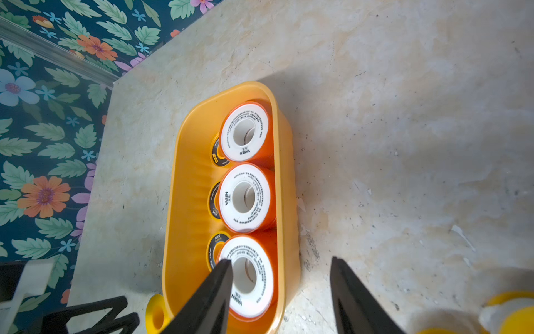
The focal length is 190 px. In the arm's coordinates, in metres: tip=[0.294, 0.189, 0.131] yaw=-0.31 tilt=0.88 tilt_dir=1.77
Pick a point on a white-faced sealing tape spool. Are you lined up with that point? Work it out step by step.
White-faced sealing tape spool: pixel (247, 201)
Going straight down, the gripper lands at: (333, 244)
Error right in the image ≈ -0.077 m
Error up in the image ≈ 0.040 m
Image right, in the arm's axes = (cos(yaw), sin(yaw)) = (cos(-0.31), sin(-0.31)) = (0.952, -0.305)
Image up, in the arm's axes = (-sin(yaw), cos(yaw)) = (0.305, 0.952)
Move = error right × image right + error up × image up = -0.077 × (0.952, -0.305) + 0.040 × (0.305, 0.952) = (-0.061, 0.062) m
Target = tip + move = (0.294, 0.189) + (-0.061, 0.062) = (0.233, 0.251) m
Length of the move = √((-0.061)² + 0.062²) = 0.087 m
Lined up (within 0.02 m)? 0.087 ≥ 0.02, so no
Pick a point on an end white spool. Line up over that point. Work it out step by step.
End white spool: pixel (253, 284)
Going straight down, the gripper lands at: (333, 244)
Error right in the image ≈ -0.065 m
Error up in the image ≈ -0.032 m
Image right, in the arm's axes = (cos(yaw), sin(yaw)) = (cos(-0.31), sin(-0.31)) = (0.952, -0.305)
Image up, in the arm's axes = (-sin(yaw), cos(yaw)) = (0.305, 0.952)
Move = error right × image right + error up × image up = -0.065 × (0.952, -0.305) + (-0.032) × (0.305, 0.952) = (-0.072, -0.011) m
Target = tip + move = (0.294, 0.189) + (-0.072, -0.011) = (0.222, 0.178) m
Length of the move = √((-0.072)² + (-0.011)²) = 0.073 m
Already lined up (within 0.02 m)? 0.073 ≥ 0.02, so no
